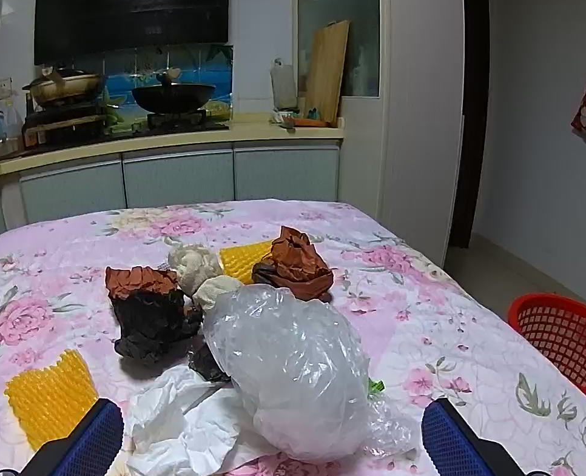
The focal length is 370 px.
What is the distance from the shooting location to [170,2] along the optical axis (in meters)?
1.312

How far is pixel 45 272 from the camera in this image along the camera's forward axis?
382 millimetres

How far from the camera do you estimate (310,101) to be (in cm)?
142.4

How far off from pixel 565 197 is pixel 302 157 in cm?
158.8

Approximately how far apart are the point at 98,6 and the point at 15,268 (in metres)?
1.397

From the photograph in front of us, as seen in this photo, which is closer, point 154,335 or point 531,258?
point 154,335

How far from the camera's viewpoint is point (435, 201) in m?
1.196

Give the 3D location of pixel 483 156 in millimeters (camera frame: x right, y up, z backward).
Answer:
(1292, 602, -2292)

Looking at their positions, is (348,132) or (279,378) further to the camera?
(348,132)

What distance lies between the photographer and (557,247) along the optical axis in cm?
181.6

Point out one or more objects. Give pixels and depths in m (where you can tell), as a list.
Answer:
- clear plastic bag [295,377]
- brown paper wad [298,262]: 0.323 m
- red basket [580,353]: 0.388 m

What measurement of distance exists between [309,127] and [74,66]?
109.1cm

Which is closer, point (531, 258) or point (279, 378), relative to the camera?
point (279, 378)

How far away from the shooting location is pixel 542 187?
6.176 feet

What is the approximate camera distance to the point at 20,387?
18.5cm

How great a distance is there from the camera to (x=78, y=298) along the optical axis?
335mm

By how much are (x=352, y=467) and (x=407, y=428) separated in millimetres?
37

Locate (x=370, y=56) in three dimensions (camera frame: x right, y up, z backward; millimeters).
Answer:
(247, 580, -1065)
